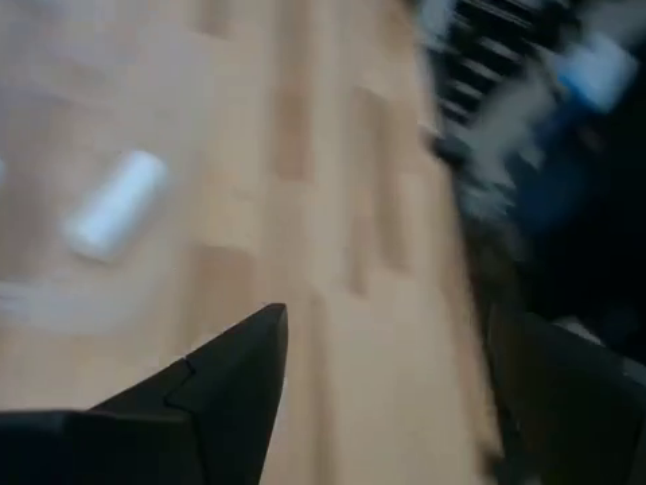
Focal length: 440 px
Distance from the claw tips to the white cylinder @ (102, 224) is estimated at 24.6 centimeters.
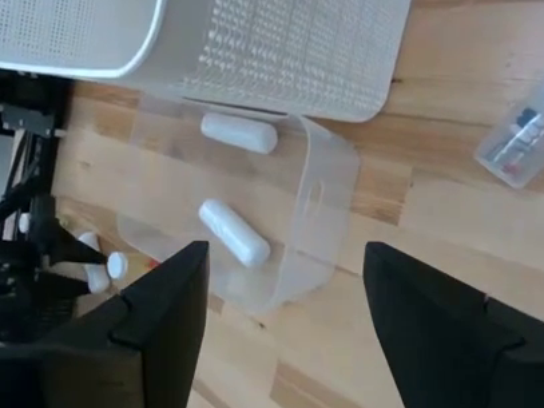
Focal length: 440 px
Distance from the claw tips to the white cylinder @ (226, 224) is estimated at 28.4 centimeters.
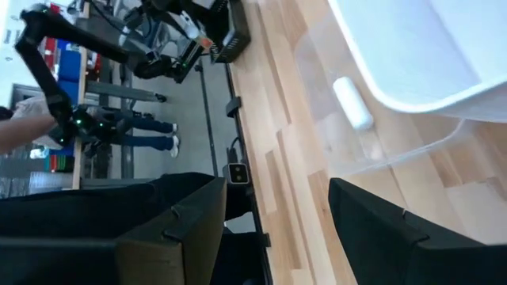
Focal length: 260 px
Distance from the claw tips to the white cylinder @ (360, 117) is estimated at 25.8 centimeters.
